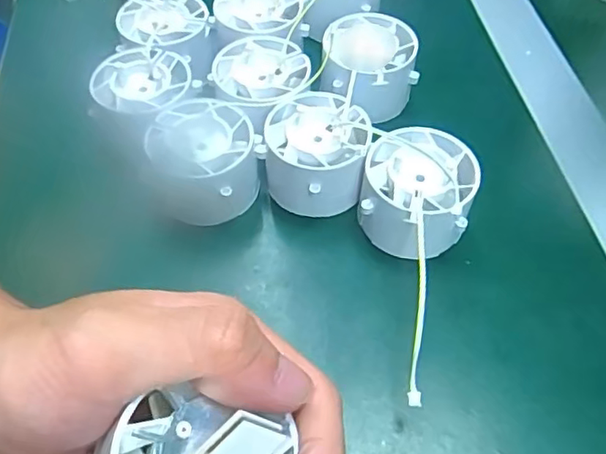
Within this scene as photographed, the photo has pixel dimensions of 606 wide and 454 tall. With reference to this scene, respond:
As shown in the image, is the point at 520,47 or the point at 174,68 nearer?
the point at 174,68

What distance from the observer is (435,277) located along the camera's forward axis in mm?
260

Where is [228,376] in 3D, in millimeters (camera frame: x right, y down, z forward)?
(-18, 37, 141)

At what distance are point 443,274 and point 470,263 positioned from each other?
1.5cm

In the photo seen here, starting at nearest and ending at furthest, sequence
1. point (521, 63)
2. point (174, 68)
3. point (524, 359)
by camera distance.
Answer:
point (524, 359) → point (174, 68) → point (521, 63)

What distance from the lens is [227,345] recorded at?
139 millimetres

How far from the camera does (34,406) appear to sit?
0.455 ft

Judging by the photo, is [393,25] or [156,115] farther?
[393,25]

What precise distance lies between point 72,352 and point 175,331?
0.025 m

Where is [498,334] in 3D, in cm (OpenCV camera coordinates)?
(8.7, 4.8, 25.4)

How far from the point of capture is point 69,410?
0.139 meters

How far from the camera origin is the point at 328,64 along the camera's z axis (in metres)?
0.289

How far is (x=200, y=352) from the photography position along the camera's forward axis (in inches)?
5.46

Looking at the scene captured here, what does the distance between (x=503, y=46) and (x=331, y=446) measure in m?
0.291

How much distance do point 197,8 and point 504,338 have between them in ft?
0.767

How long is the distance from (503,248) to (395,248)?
54 mm

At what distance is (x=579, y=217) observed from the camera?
273 millimetres

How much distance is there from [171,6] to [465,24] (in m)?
0.183

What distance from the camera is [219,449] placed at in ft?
0.431

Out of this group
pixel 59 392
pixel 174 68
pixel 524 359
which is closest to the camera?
pixel 59 392

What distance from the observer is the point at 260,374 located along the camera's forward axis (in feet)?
0.472

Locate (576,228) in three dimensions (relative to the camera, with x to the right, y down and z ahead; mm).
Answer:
(128, 1, 268)
